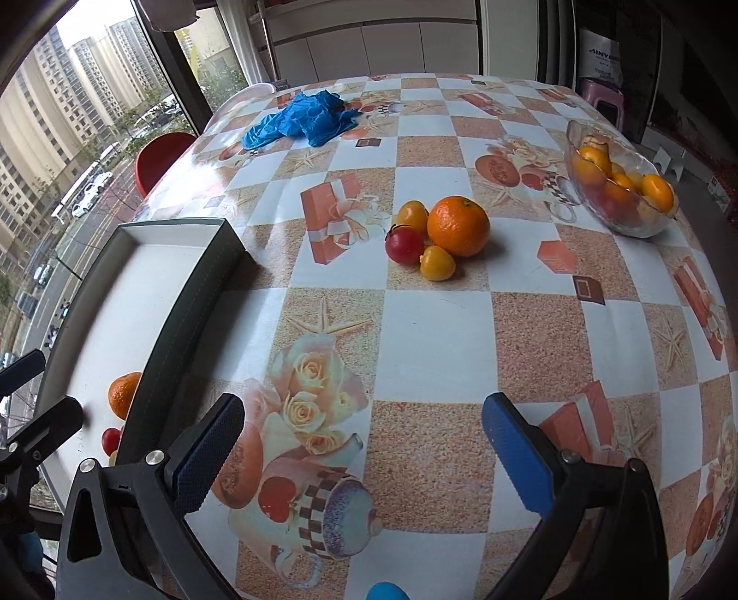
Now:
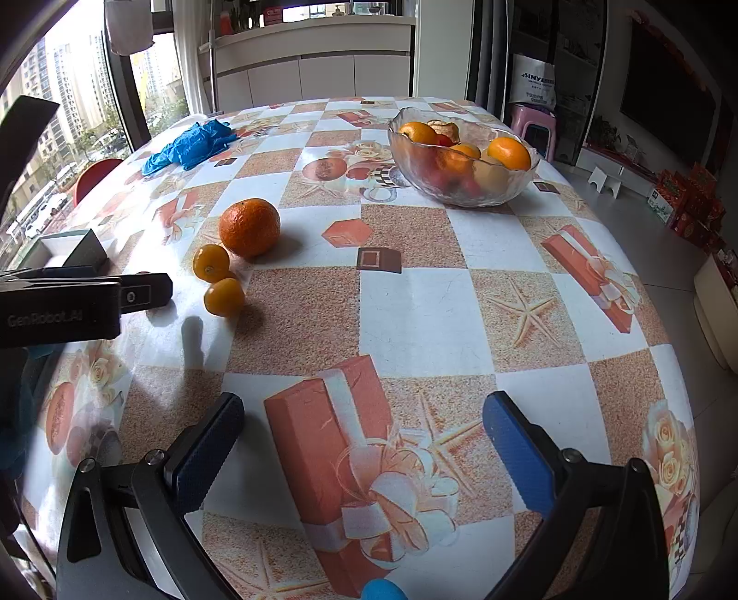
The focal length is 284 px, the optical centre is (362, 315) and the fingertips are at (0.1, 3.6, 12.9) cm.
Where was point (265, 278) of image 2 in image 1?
[507, 302]
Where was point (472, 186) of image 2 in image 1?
[634, 217]
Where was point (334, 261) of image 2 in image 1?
[559, 288]
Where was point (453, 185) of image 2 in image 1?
[623, 217]
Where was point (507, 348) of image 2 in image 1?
[664, 371]
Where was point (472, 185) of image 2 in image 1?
[634, 217]
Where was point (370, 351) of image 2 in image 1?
[599, 377]
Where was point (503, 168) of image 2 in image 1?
[659, 210]
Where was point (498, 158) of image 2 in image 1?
[654, 197]
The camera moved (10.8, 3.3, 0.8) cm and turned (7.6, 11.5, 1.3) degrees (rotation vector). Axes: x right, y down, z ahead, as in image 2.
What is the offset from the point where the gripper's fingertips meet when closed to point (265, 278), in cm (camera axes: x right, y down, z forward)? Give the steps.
In image 1: (507, 302)
Lens distortion: too large to triangulate
Estimated depth ≈ 15.4 cm
Right of the camera ≈ -5.5 cm
Down from the camera ≈ -2.1 cm
From the fingertips = (right, down, depth) − fingertips = (-5.5, -2.1, 15.4) − (0.1, 3.6, 12.9) = (-5.6, -5.7, 2.5) cm
If I closed now, would that point be between the fingertips? no
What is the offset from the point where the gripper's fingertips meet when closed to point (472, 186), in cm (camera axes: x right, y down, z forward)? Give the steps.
In image 1: (634, 217)
Lens distortion: too large to triangulate
Estimated depth ≈ 16.9 cm
Right of the camera ≈ 7.5 cm
Down from the camera ≈ -8.8 cm
From the fingertips = (right, down, depth) − fingertips = (7.5, -8.8, 16.9) − (0.1, 3.6, 12.9) = (7.4, -12.4, 4.0) cm
If I closed now, would that point be between the fingertips? no
